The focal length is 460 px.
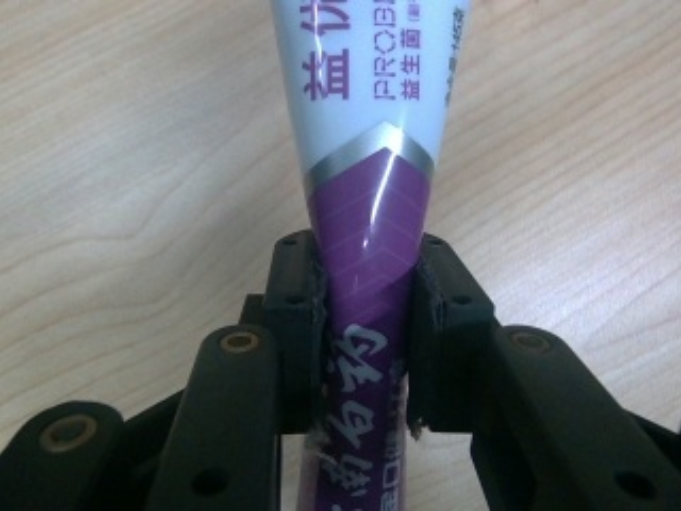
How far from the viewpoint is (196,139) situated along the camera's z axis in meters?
0.166

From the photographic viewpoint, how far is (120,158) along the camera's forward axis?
0.540 ft

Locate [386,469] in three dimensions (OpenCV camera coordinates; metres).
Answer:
(0.009, 0.044, 0.095)

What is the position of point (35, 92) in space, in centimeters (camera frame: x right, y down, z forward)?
(-11.3, -6.0, 16.4)

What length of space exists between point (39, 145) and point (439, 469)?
0.610ft

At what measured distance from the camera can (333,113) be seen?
0.259 feet

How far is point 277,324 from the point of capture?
0.253ft

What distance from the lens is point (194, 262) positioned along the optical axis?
0.538ft

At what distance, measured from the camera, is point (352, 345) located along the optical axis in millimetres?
89

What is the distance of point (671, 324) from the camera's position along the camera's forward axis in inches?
6.70

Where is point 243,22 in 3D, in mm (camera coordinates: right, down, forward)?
(-36, -86, 169)

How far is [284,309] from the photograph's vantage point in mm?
76

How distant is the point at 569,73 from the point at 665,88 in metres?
0.035

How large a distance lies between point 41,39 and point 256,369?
0.560 feet

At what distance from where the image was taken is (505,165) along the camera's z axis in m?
0.171

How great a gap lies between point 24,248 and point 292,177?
10.1 centimetres

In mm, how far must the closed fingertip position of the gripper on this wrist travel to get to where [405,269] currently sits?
25

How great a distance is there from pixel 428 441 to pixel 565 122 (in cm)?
12.5

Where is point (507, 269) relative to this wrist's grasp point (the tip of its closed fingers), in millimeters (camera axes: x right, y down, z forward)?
(56, 3, 57)

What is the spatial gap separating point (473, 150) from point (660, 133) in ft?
0.226

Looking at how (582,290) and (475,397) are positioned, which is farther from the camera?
(582,290)

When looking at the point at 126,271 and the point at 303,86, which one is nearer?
the point at 303,86

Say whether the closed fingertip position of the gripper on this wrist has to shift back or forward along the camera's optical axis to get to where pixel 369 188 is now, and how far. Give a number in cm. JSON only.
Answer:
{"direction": "back", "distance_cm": 3.0}

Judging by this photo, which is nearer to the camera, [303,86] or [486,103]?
[303,86]

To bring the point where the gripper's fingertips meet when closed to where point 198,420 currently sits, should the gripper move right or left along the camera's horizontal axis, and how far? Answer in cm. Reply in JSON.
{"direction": "left", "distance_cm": 2.1}
